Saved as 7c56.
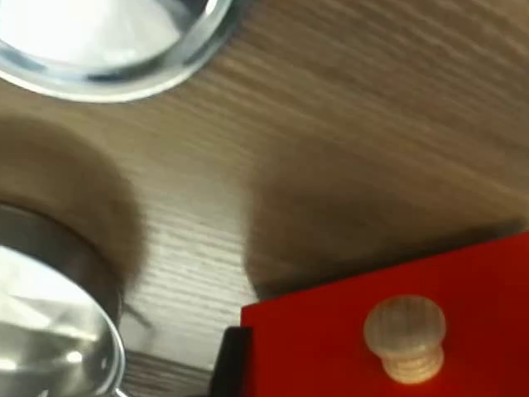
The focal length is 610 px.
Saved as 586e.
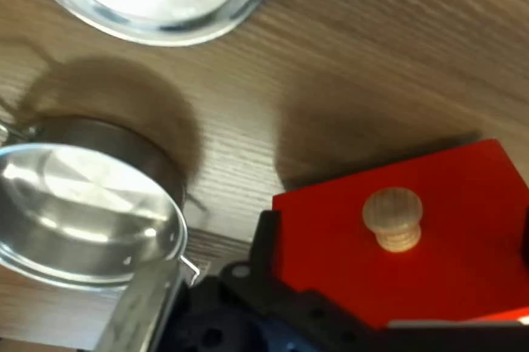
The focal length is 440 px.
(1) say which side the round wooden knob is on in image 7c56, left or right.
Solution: Right.
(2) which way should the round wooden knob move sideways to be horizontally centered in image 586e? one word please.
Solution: Left.
